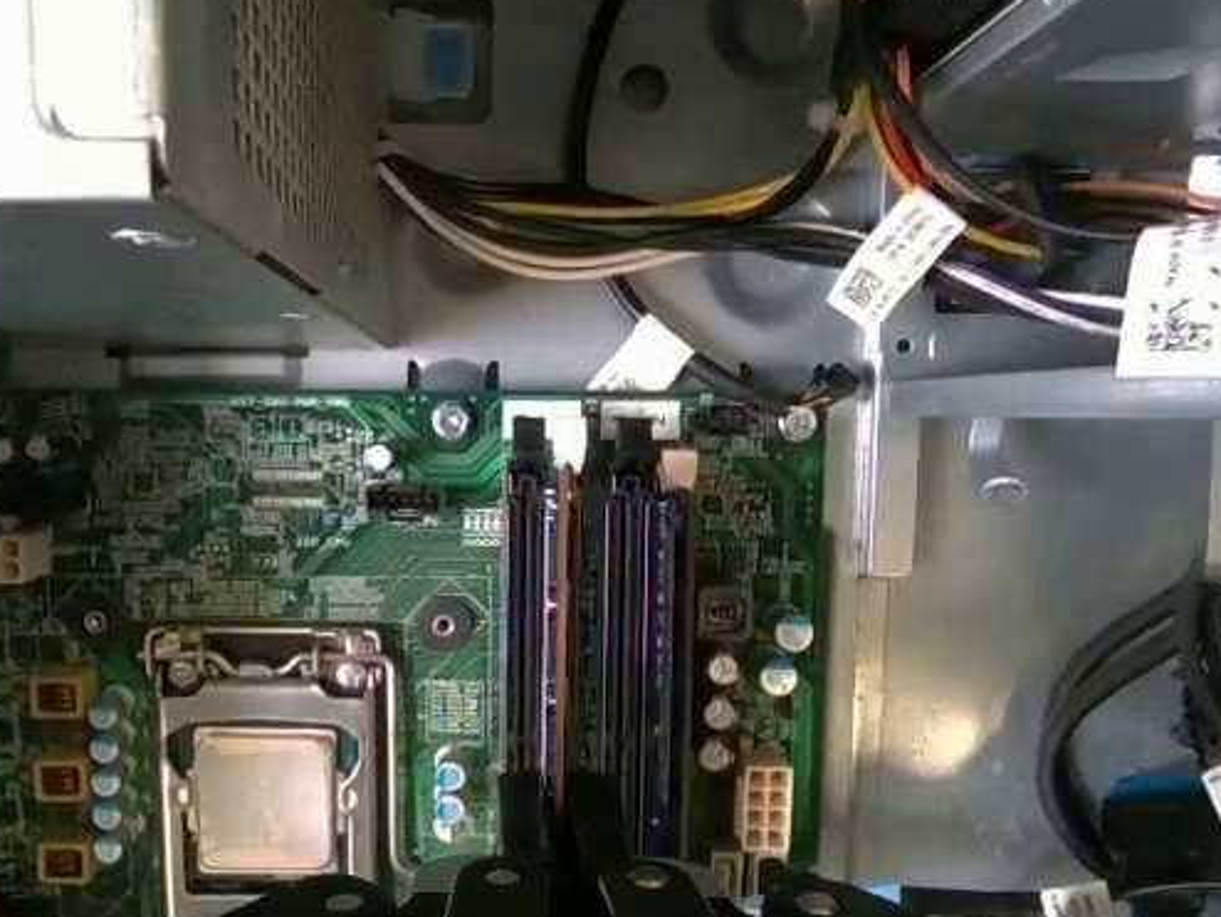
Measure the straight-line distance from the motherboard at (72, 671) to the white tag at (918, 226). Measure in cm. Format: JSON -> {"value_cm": 18.8}
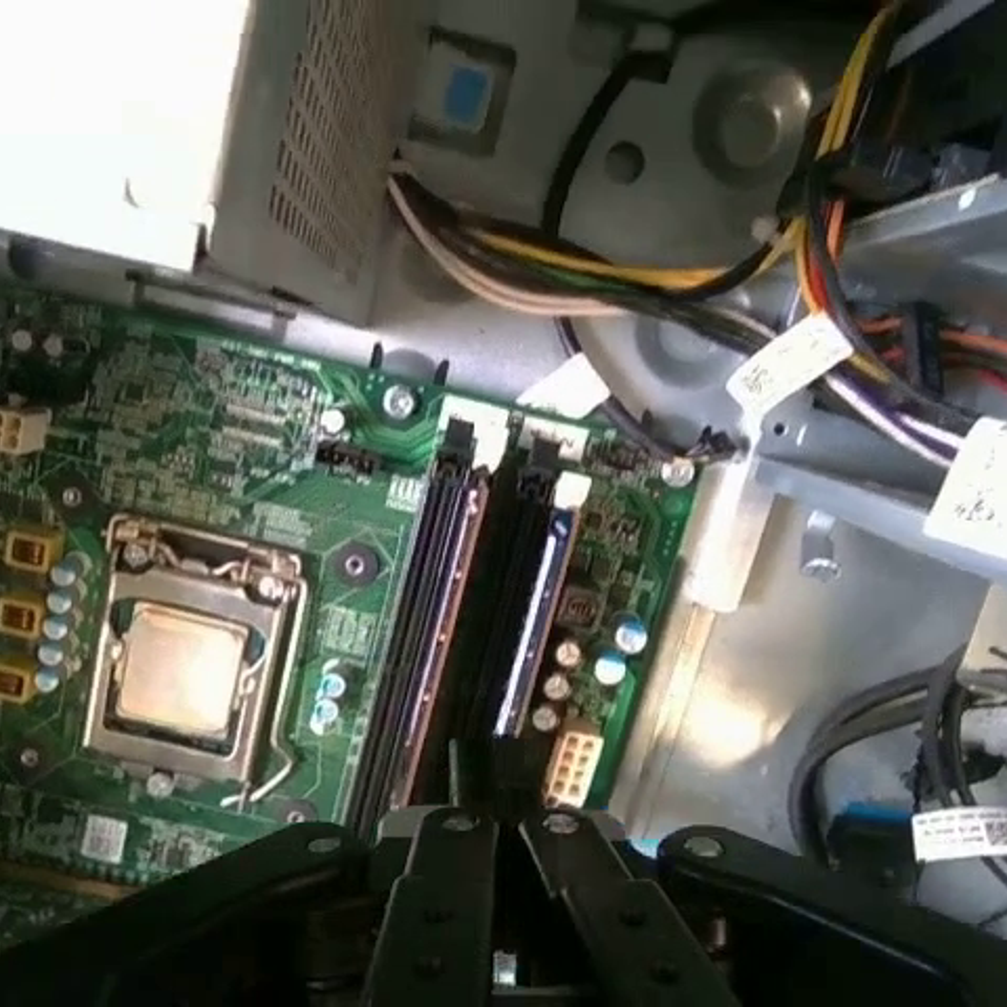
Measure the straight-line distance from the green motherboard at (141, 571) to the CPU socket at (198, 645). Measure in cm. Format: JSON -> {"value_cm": 2.4}
